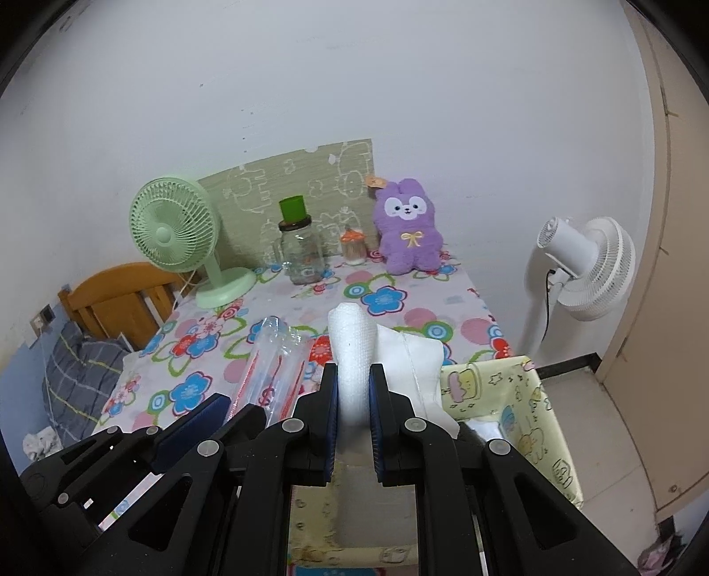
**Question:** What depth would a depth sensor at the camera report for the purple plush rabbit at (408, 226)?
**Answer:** ~531 mm

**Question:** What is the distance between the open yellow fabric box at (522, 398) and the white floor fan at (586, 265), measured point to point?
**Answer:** ~525 mm

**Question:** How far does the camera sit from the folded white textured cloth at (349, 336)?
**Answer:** ~117 mm

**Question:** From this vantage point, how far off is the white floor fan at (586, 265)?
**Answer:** ~473 mm

